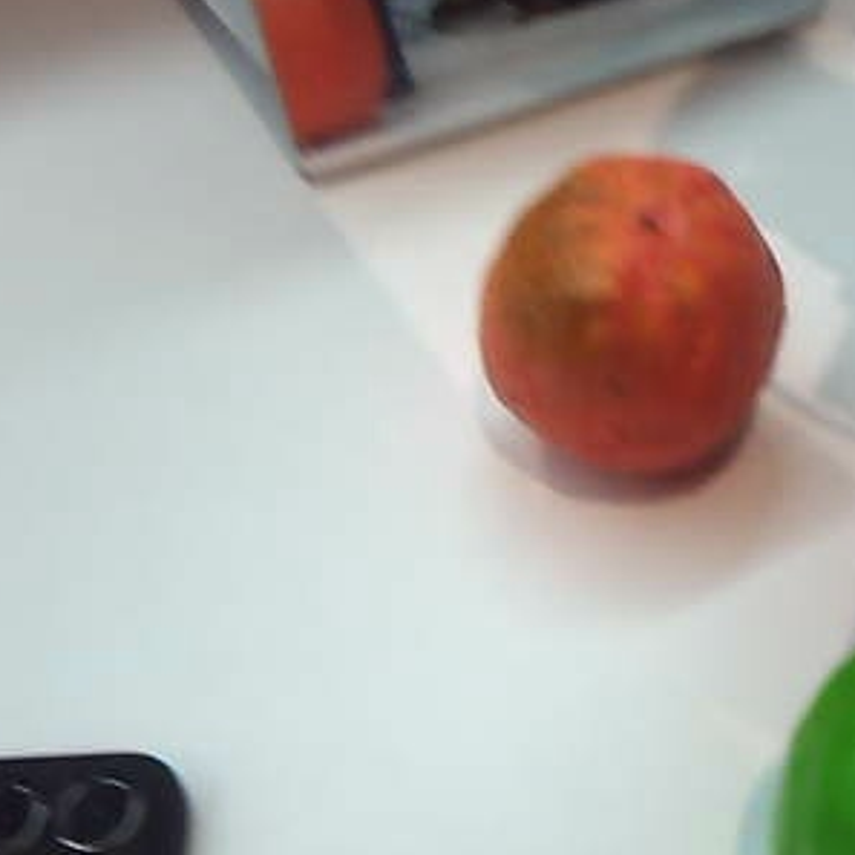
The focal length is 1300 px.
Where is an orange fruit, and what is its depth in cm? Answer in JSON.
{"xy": [326, 44], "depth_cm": 38.0}
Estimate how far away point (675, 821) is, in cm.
28.1
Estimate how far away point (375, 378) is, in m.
0.354
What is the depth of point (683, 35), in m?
0.436
